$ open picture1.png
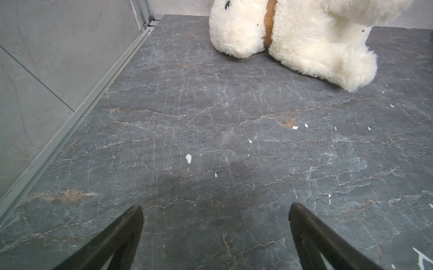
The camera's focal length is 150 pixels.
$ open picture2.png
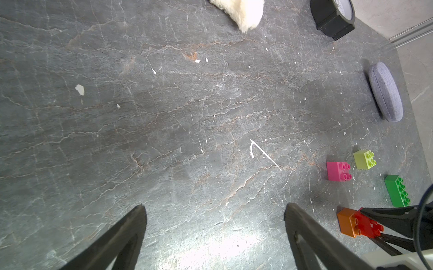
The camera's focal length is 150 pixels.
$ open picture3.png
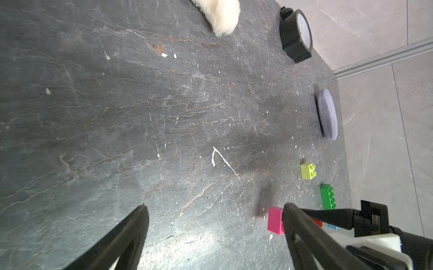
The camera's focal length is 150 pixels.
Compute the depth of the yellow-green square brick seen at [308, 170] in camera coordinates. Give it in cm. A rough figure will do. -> Relative to the camera, the yellow-green square brick seen at [308, 170] sits at a depth of 36 cm.
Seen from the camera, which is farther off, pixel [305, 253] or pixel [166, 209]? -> Depth comparison of pixel [305, 253] and pixel [166, 209]: the farther is pixel [166, 209].
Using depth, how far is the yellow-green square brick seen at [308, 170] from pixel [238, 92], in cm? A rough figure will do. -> The direct distance between the yellow-green square brick seen at [308, 170] and pixel [238, 92] works out to 26 cm.
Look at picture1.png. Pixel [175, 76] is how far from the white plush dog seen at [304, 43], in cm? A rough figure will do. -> The distance of the white plush dog seen at [304, 43] from pixel [175, 76] is about 18 cm.
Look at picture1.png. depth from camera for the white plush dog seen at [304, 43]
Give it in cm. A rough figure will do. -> Along the camera's viewing axis, the white plush dog seen at [304, 43] is 20 cm out.
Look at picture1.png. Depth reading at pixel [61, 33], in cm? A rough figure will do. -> The distance between the camera and pixel [61, 33] comes out to 23 cm.
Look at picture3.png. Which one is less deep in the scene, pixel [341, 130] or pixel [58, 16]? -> Checking pixel [341, 130] against pixel [58, 16], the one with less depth is pixel [58, 16].
